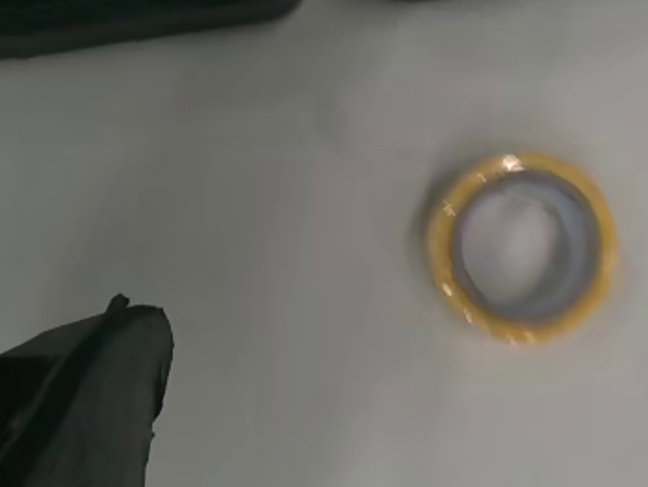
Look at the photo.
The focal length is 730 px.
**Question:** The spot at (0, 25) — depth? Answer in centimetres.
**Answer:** Its depth is about 16.1 cm.

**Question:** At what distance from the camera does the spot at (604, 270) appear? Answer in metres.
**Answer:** Depth: 0.168 m.

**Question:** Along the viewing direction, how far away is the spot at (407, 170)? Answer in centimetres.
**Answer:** It's about 17.4 cm away.

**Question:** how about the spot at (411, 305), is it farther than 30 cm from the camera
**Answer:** nope

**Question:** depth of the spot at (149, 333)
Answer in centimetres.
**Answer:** Depth: 9.5 cm.

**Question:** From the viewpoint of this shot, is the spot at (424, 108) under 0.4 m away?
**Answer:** yep

